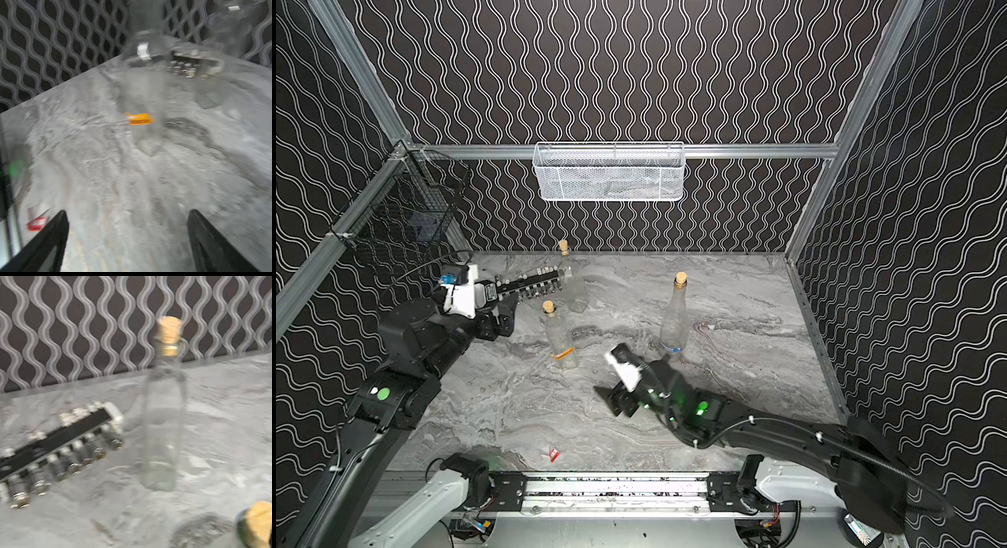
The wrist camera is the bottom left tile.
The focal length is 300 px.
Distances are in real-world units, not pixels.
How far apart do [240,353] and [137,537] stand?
49.4 cm

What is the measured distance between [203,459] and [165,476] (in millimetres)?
96

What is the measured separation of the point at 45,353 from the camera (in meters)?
0.631

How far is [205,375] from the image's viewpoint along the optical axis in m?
0.668

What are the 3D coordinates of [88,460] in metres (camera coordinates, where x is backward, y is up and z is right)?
(-0.526, -0.072, -0.081)

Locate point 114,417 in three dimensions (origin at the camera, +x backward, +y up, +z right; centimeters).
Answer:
(-57.3, -0.5, -4.2)

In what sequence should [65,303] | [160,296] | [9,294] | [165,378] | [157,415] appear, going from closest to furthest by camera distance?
1. [165,378]
2. [157,415]
3. [9,294]
4. [65,303]
5. [160,296]

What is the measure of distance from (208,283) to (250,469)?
0.349m

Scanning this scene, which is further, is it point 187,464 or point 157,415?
point 187,464

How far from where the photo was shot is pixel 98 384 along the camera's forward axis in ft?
2.153

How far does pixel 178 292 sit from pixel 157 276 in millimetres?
58

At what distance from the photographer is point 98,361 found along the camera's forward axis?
0.675 metres

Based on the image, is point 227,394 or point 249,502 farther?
point 227,394

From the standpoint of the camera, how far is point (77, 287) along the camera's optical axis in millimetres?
551

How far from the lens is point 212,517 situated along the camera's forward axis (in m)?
0.476

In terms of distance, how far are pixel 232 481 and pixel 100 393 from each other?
299mm

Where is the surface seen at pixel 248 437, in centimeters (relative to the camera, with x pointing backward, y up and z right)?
(-56.5, -3.9, 20.2)

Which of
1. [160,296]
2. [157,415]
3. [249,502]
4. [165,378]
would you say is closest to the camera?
[165,378]

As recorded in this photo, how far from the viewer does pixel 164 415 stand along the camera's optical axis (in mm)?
375

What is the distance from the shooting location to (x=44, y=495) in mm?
498

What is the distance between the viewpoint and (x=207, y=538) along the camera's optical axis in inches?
17.99

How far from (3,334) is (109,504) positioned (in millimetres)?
364

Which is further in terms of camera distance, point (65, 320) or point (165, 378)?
point (65, 320)
